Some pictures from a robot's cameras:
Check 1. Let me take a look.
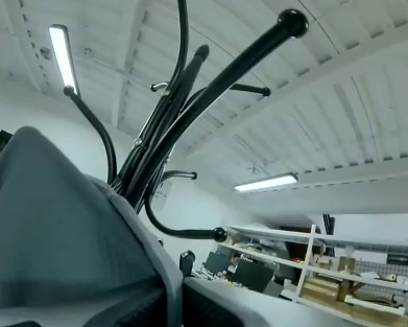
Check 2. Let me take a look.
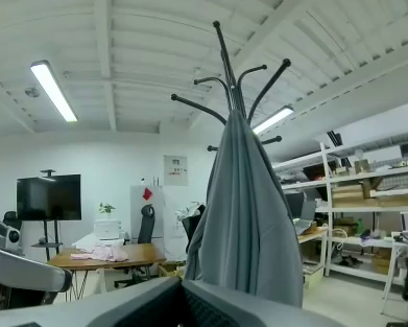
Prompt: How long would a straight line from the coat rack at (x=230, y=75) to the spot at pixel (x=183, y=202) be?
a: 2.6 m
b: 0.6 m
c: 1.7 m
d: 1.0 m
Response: a

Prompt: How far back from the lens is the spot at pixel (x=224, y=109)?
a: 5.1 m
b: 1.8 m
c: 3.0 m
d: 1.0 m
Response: c

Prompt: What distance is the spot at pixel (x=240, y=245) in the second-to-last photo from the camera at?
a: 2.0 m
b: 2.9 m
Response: b

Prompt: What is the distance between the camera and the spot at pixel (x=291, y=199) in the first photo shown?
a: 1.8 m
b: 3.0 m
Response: b

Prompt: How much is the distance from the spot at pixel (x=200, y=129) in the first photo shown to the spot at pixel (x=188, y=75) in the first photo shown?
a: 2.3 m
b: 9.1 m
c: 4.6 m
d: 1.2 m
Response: a

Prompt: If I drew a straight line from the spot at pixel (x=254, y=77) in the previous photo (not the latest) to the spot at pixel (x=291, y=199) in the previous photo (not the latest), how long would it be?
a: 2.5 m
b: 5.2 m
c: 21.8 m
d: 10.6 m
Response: a

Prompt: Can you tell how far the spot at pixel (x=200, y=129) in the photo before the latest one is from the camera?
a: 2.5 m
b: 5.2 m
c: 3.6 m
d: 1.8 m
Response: a

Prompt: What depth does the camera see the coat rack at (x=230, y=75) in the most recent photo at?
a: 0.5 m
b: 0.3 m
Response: a

